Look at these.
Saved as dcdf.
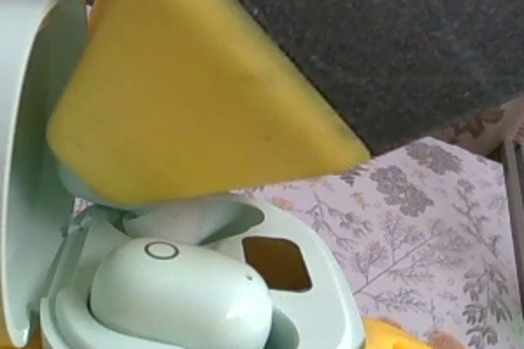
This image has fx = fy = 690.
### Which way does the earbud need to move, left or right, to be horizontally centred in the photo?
Right.

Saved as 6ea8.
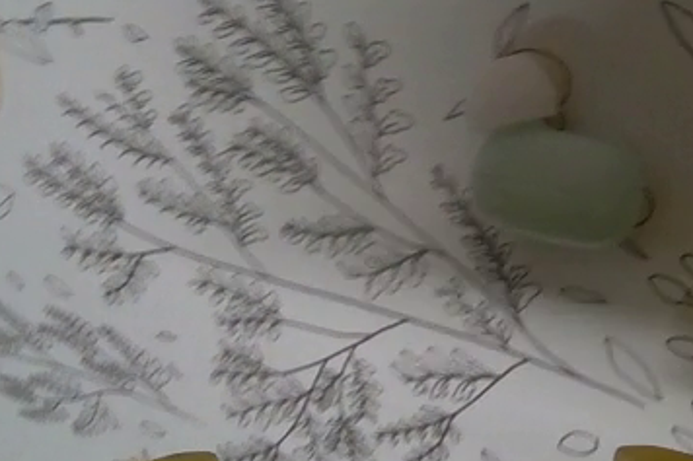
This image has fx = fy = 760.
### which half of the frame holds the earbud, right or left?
Right.

